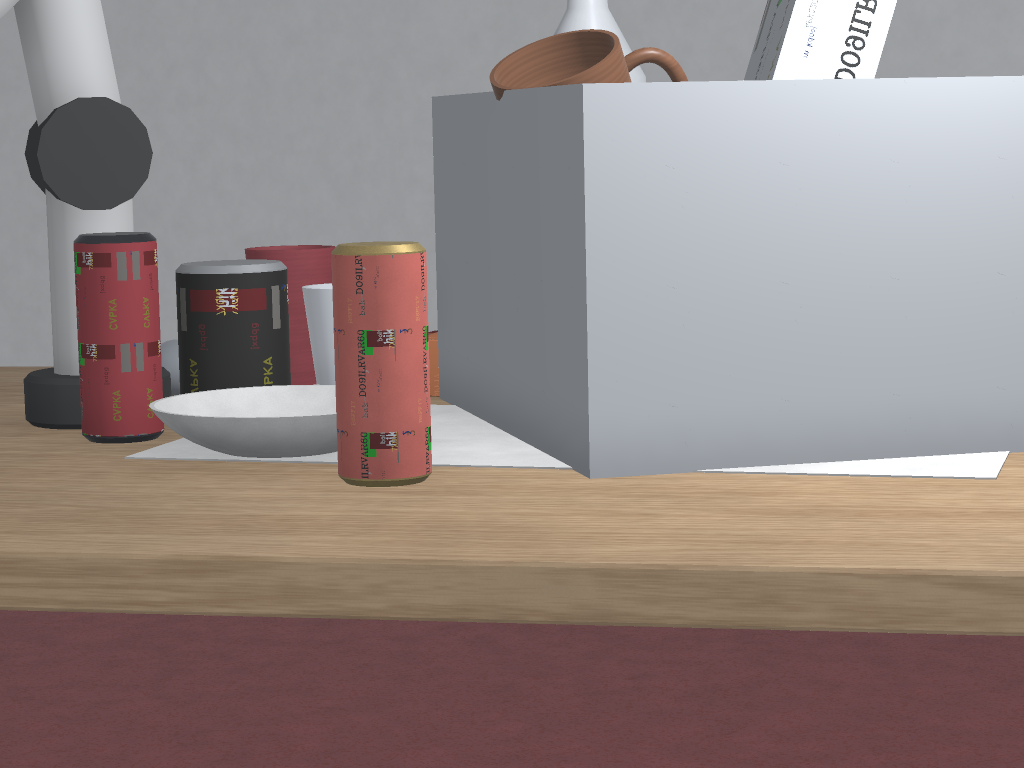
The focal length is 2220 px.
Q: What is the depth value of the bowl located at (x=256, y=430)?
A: 4.3 feet
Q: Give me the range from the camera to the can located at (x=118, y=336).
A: 4.6 feet
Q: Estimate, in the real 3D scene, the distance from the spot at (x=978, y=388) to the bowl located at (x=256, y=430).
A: 1.4 feet
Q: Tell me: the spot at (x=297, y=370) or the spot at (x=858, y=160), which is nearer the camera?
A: the spot at (x=858, y=160)
